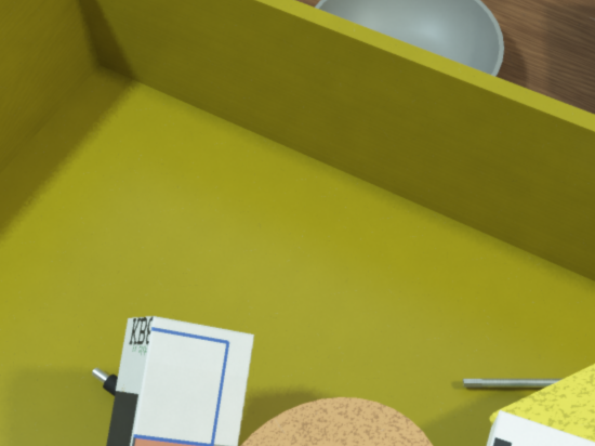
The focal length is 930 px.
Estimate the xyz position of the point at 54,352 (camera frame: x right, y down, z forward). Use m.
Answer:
(-0.138, 0.073, 0.524)

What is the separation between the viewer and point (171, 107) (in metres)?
0.625

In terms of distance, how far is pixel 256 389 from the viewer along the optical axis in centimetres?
50.8

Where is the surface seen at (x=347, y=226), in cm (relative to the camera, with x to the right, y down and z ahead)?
(3.1, 0.2, 56.7)

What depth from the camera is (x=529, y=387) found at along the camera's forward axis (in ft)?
1.631

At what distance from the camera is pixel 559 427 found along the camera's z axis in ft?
1.337

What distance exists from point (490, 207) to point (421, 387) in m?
0.113

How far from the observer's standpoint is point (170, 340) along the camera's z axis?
39.6 centimetres

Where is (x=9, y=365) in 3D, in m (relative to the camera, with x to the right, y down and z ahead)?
(-0.162, 0.080, 0.520)

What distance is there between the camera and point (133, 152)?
605 mm

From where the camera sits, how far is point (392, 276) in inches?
21.49

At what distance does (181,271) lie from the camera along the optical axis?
0.552 m

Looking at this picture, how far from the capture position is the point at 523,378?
49.9cm
